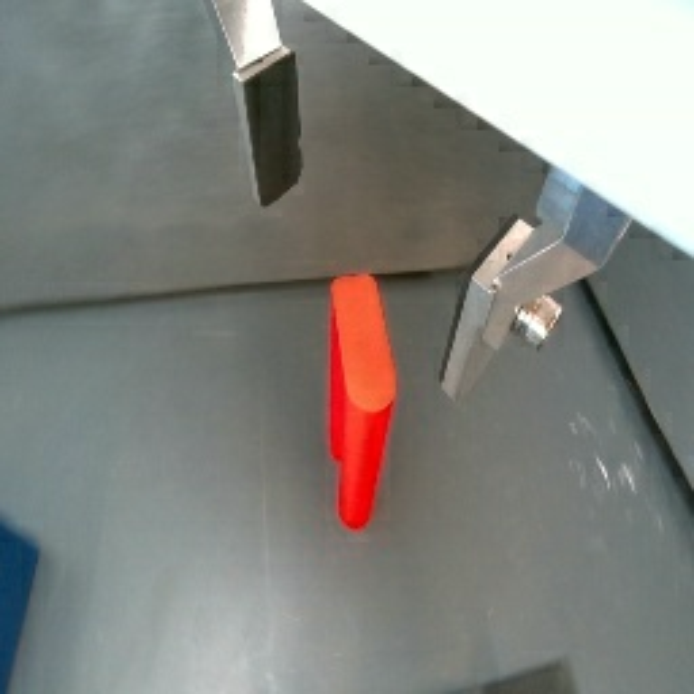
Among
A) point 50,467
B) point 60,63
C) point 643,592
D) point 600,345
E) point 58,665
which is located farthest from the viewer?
point 600,345

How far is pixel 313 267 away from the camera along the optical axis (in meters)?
0.31

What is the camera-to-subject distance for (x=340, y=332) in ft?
0.57

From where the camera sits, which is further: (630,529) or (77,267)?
(77,267)

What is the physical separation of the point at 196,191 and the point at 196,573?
0.614 ft

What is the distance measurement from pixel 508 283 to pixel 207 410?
0.692 ft

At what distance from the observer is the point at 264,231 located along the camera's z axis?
0.30m

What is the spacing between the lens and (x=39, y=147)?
278mm

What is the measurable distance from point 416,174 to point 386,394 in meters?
0.19

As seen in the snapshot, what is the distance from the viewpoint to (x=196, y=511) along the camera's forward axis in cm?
24.1

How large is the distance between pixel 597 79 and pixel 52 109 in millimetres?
323

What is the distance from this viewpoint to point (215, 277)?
1.001 feet

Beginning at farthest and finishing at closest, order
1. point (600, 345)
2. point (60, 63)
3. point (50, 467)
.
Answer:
point (600, 345) > point (60, 63) > point (50, 467)

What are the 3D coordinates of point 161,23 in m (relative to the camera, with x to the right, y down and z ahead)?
(-0.116, -0.159, 0.275)

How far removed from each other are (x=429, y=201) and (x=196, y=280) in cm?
17.6

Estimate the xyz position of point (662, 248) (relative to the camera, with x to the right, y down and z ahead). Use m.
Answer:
(0.225, -0.052, 0.290)

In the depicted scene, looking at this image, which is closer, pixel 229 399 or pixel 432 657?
pixel 432 657

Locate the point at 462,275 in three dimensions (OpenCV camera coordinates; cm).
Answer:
(9.7, -4.2, 33.1)

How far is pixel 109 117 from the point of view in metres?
0.28

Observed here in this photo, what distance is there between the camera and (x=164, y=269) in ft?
0.99

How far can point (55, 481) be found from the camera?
0.25m

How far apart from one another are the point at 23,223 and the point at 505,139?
1.127ft

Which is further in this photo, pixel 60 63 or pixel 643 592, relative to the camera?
pixel 60 63
